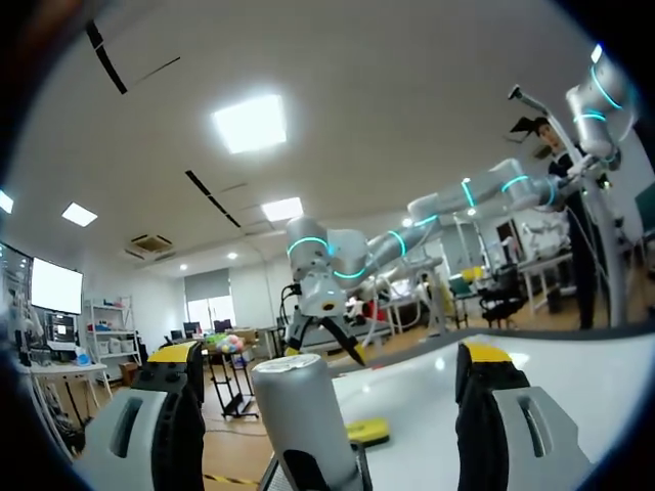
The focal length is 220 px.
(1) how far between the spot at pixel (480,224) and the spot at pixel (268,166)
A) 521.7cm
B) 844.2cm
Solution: A) 521.7cm
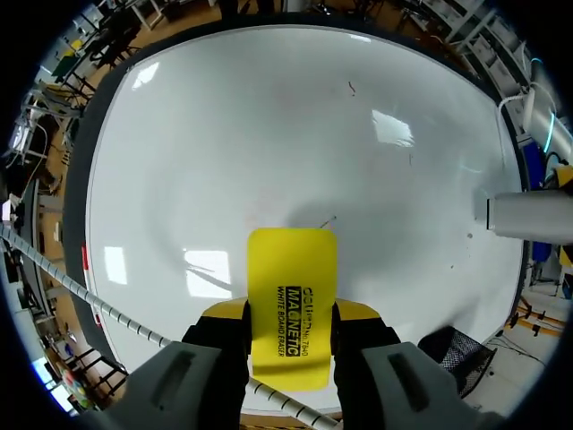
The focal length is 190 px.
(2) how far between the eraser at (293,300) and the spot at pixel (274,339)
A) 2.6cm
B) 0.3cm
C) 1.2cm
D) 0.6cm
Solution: A) 2.6cm
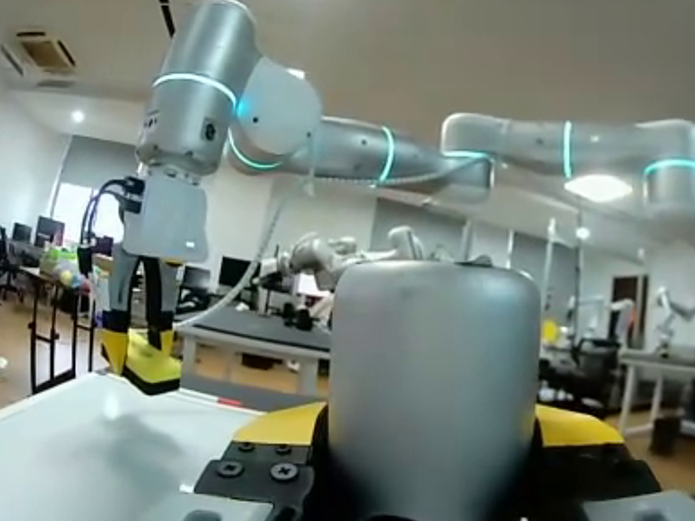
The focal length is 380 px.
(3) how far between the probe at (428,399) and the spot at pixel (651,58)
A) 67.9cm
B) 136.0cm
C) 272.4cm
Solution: C) 272.4cm
